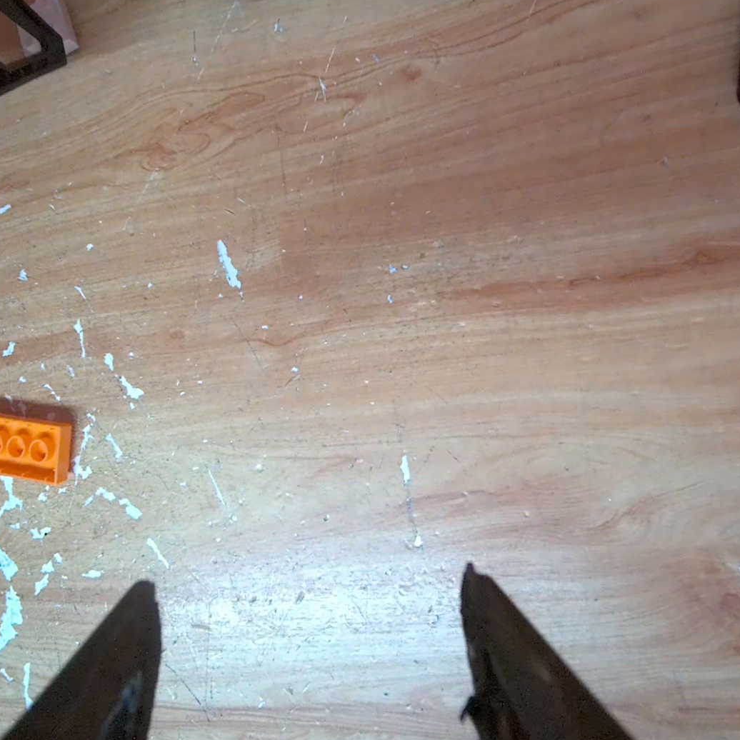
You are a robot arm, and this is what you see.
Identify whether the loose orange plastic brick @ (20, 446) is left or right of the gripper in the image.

left

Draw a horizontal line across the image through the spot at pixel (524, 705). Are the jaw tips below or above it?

above

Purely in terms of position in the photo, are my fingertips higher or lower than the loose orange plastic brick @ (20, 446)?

lower

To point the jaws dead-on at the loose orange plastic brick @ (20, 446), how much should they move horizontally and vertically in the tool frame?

17.9 cm to the left / 10.2 cm down

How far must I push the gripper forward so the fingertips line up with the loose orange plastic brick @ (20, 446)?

16.8 cm

